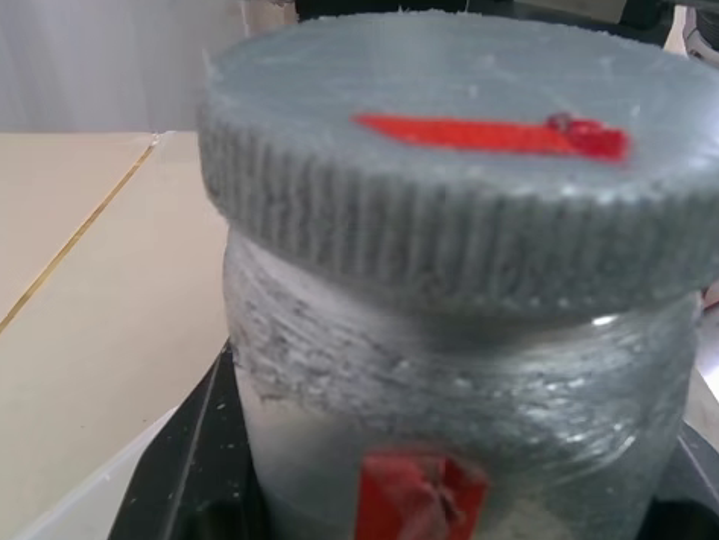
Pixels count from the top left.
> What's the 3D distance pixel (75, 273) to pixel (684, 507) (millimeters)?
402mm
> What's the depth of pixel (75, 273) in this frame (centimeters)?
39.4cm
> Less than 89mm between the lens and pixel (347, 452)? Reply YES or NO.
YES
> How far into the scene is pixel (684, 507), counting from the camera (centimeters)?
6.0cm
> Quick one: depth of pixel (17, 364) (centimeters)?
31.6cm
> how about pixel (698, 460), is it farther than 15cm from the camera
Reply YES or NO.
NO
